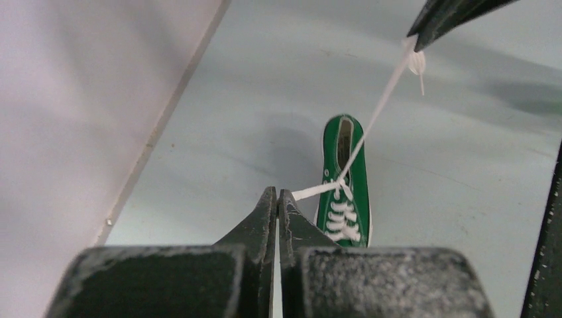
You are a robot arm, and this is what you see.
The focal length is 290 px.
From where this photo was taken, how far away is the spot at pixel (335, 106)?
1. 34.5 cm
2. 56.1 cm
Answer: 2.
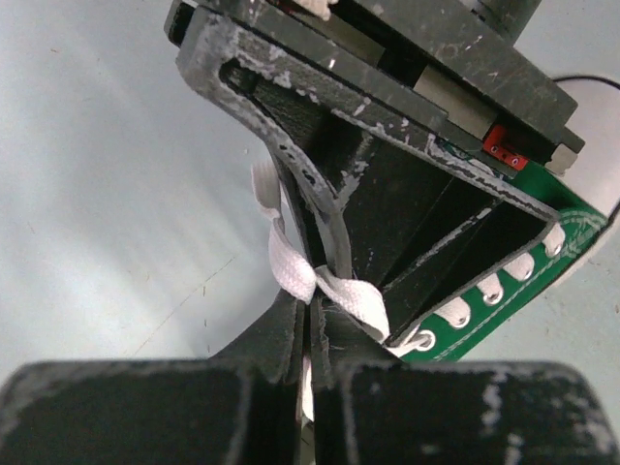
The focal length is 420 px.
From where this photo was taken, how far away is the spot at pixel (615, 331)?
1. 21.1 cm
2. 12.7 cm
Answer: 1.
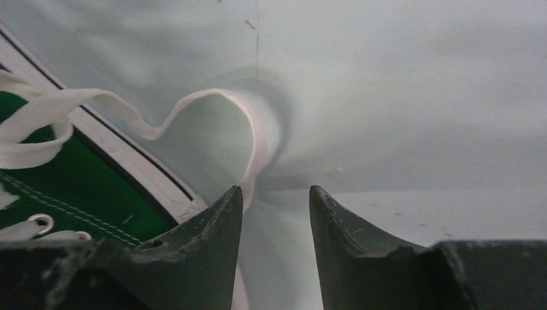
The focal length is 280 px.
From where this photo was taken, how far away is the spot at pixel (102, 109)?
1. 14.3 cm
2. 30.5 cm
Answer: 1.
